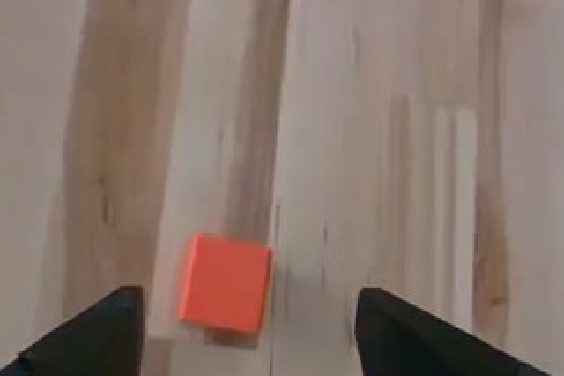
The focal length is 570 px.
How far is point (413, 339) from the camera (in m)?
0.084
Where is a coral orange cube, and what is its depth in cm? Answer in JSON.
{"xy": [222, 281], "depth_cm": 20.2}
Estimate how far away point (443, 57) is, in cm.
25.7
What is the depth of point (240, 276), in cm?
20.3
